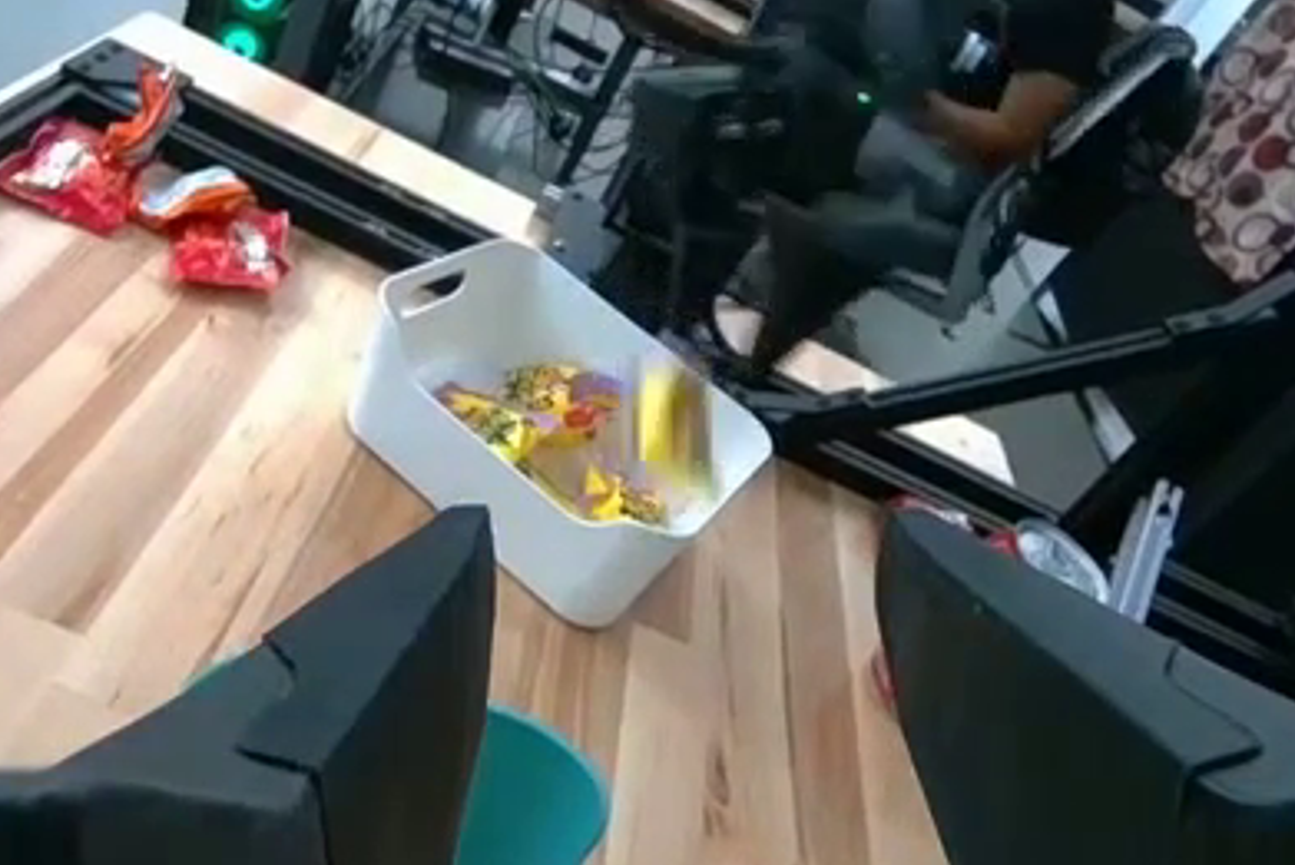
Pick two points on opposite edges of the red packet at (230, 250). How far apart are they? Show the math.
Actual size ≈ 6.0 cm
Edge pixels: (173, 250), (283, 250)
Size in the image = 283 - 173 = 110 px
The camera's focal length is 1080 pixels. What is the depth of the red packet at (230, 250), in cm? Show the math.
Depth = focal length * actual size / size in the image = 1080 * 6.0 / 110 = 58.9 cm
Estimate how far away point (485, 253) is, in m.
0.604
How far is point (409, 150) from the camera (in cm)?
82.3
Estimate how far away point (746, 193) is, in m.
0.477
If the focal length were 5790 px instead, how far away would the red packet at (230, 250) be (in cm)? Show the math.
Depth = focal length * actual size / size in the image = 5790 * 6.0 / 110 = 315.8 cm
